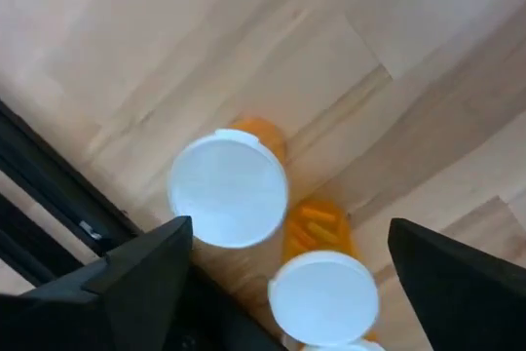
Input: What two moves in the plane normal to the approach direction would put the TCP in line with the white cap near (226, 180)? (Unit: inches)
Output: Left: 1.1 inches, up: 0.4 inches
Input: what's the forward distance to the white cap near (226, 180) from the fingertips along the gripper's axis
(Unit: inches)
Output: Roughly 1.1 inches
